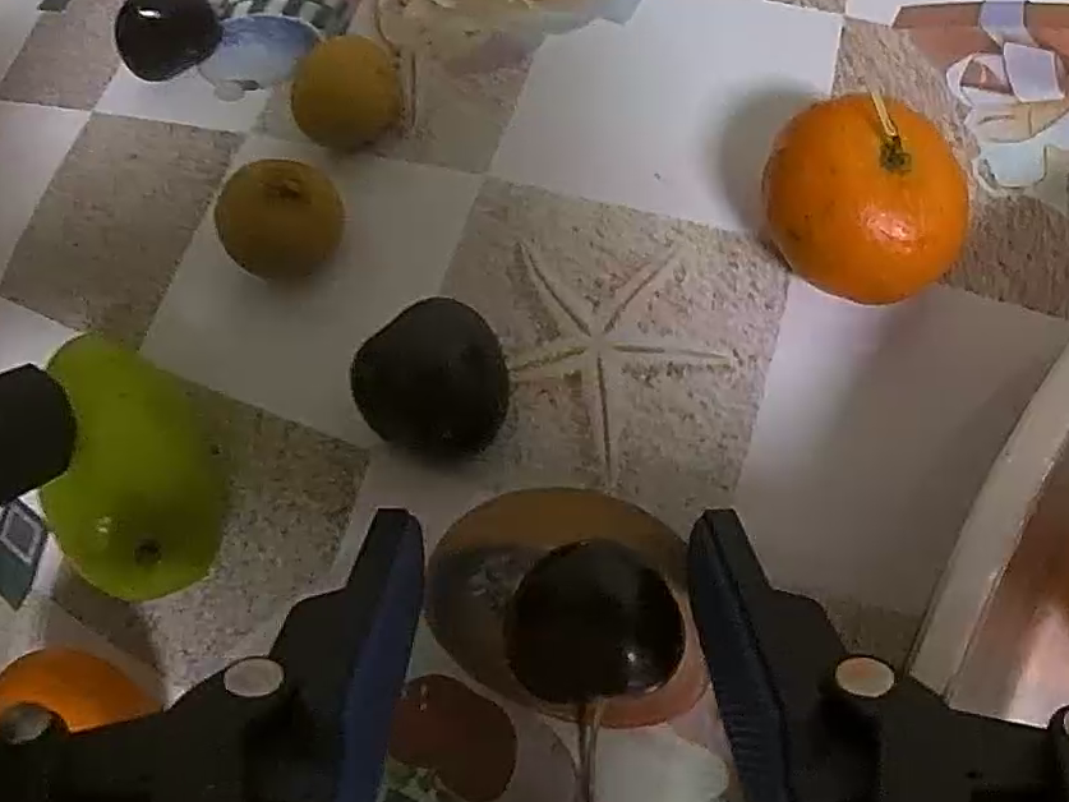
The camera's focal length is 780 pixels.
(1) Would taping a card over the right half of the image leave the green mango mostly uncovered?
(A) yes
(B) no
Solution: (A) yes
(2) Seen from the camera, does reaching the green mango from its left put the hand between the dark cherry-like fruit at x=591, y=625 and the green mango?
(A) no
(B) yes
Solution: (A) no
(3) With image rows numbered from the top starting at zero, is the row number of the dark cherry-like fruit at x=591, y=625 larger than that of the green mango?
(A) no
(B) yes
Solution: (B) yes
